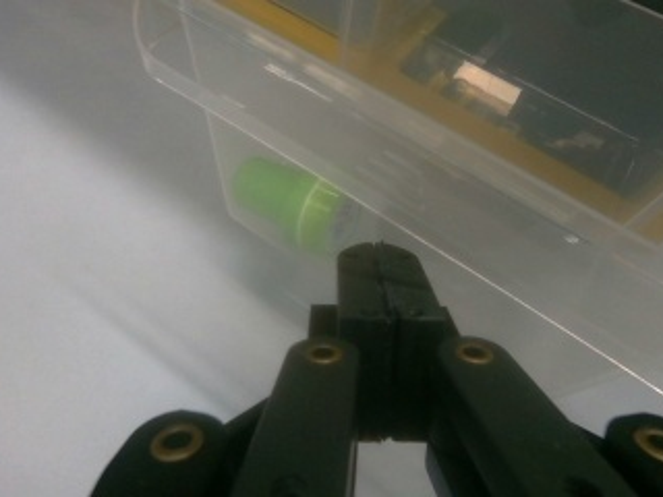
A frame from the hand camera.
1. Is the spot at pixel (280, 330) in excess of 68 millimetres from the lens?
Yes
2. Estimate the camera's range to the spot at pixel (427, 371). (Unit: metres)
0.075
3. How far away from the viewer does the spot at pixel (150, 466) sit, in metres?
0.051
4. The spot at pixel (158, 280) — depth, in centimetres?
16.0
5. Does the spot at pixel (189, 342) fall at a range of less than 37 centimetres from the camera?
Yes
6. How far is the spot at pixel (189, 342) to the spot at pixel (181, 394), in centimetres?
1.7
